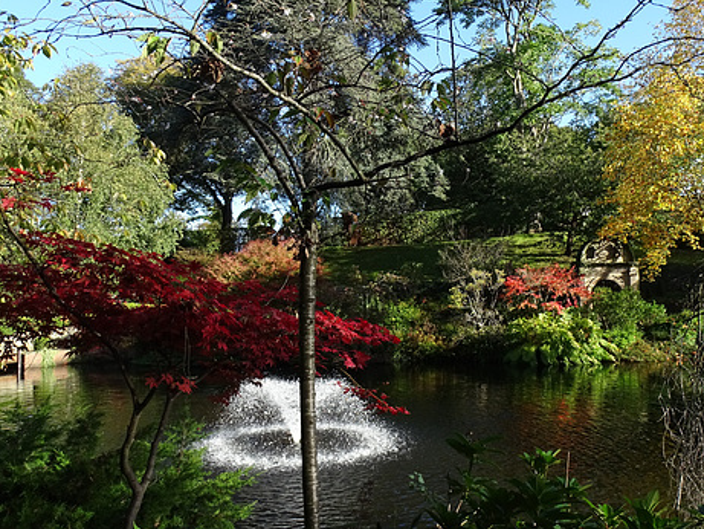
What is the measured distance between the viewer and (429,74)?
105 inches

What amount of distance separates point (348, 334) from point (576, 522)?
1.98m

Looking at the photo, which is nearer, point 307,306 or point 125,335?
point 307,306

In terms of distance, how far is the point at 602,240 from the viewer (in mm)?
18682

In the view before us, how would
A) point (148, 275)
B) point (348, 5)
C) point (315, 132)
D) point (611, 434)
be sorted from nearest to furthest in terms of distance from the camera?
point (348, 5) < point (315, 132) < point (148, 275) < point (611, 434)

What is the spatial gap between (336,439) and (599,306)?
34.7ft

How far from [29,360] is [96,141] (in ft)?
20.5

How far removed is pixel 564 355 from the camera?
51.3 ft

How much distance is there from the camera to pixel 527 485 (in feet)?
8.68

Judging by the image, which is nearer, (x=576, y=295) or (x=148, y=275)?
(x=148, y=275)

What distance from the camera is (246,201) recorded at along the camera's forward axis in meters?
2.66

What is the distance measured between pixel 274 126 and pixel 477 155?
20869 mm

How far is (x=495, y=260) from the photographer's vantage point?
18.1 metres

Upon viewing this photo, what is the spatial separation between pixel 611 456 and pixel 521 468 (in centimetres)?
137

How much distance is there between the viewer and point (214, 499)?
4671 mm

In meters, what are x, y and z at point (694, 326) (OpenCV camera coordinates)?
(1.53, 0.27, 2.93)

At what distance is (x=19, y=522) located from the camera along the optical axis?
400 centimetres

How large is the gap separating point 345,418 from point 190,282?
7.32m

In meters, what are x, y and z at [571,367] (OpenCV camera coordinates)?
(5.13, 2.39, 15.44)

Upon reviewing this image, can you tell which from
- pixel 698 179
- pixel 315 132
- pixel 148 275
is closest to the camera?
pixel 315 132

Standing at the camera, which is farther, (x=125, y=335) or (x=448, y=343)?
(x=448, y=343)

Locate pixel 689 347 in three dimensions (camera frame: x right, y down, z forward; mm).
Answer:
(1575, 387, 3070)

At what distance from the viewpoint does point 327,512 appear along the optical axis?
6.56 m
